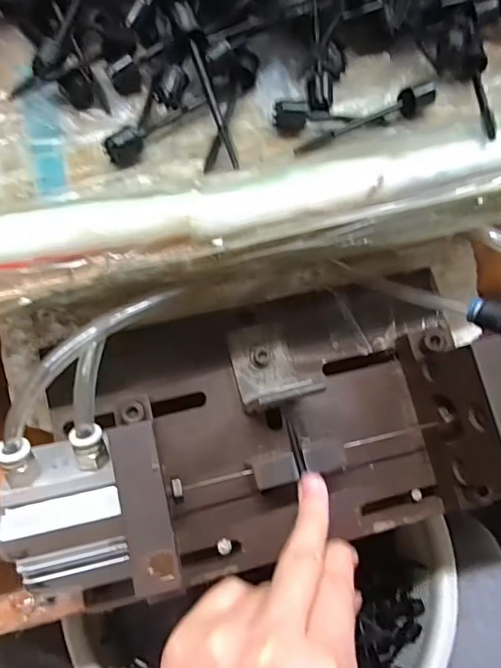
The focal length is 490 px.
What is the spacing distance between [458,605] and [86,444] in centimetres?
40.5

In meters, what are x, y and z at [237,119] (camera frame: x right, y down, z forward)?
(-0.008, -0.117, 0.274)

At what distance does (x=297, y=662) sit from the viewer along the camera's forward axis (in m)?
0.16

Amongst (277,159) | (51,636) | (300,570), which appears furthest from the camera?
(51,636)

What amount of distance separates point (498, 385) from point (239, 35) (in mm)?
227

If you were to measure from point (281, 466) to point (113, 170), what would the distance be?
0.17m

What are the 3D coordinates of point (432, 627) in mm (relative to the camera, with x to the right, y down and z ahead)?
(163, 264, 448)

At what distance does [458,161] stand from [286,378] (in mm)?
142

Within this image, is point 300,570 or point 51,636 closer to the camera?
point 300,570

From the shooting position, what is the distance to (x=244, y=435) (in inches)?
11.20

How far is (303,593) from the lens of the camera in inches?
7.53

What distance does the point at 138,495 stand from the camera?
8.00 inches

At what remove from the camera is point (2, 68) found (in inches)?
10.89

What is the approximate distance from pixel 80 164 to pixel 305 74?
0.424ft

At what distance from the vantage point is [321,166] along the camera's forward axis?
0.24 meters

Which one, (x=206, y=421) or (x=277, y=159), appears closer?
(x=277, y=159)

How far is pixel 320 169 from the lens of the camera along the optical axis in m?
0.24

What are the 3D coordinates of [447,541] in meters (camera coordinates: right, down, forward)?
(0.187, 0.198, 0.478)

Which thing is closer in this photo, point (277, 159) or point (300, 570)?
point (300, 570)

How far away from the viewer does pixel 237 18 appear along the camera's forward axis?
27.1 centimetres

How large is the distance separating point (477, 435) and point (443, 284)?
0.13 metres

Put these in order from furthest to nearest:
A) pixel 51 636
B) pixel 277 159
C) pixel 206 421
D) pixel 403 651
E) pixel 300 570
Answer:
pixel 403 651, pixel 51 636, pixel 206 421, pixel 277 159, pixel 300 570

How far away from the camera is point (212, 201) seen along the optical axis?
0.719ft
